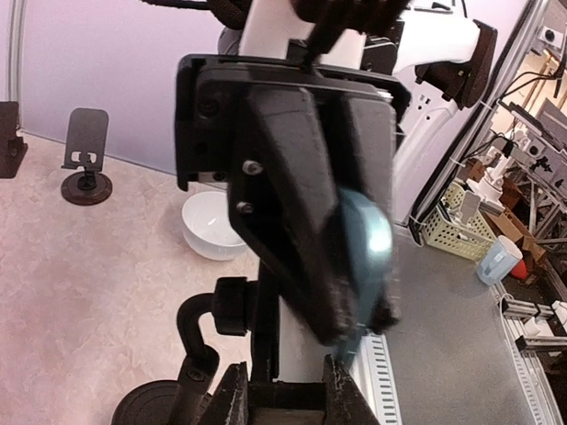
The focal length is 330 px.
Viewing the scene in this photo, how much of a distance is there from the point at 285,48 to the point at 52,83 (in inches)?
27.85

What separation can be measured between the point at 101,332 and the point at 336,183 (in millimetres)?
354

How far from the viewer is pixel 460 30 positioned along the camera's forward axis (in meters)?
0.284

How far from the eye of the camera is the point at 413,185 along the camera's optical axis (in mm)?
716

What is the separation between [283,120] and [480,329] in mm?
668

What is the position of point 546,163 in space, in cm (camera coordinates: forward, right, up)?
(316.2, 335.0, 62.8)

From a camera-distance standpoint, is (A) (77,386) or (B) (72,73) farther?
(B) (72,73)

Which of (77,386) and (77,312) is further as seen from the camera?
(77,312)

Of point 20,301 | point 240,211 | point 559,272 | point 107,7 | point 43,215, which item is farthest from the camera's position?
point 559,272

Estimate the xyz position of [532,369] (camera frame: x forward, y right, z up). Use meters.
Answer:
(0.501, 0.542, -0.340)

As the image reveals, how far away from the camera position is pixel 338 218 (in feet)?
0.282

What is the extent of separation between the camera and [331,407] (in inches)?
2.68

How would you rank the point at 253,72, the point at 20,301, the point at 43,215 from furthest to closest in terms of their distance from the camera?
1. the point at 43,215
2. the point at 20,301
3. the point at 253,72

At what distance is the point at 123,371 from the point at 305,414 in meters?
0.320

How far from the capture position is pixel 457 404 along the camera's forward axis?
39.5 cm

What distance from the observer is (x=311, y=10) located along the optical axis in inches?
3.19

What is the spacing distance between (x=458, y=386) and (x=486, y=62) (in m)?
0.482

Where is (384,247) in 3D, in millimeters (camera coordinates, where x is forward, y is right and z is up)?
(76, 25, -8)

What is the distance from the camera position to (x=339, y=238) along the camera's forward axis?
84mm

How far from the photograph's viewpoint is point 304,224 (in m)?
0.085

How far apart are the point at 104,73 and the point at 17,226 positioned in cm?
35.5

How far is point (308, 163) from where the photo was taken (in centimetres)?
9.0

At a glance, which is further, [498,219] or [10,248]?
[498,219]
